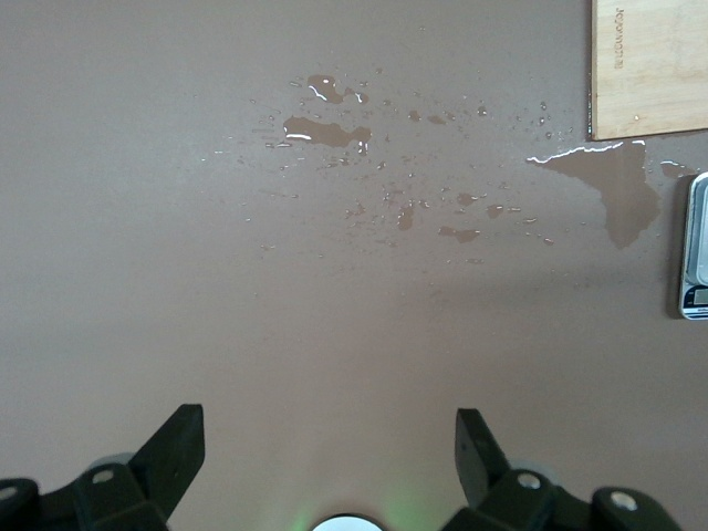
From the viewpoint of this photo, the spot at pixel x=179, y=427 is 0.13 meters away.
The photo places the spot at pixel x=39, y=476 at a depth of 0.69 meters.
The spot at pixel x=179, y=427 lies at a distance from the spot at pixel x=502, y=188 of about 0.54 meters.
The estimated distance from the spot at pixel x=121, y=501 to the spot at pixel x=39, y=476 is 0.81 meters.
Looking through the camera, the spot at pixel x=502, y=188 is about 0.59 meters away.
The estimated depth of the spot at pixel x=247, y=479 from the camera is 0.69 meters.
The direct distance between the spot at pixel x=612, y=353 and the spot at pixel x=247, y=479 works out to 0.60 meters.
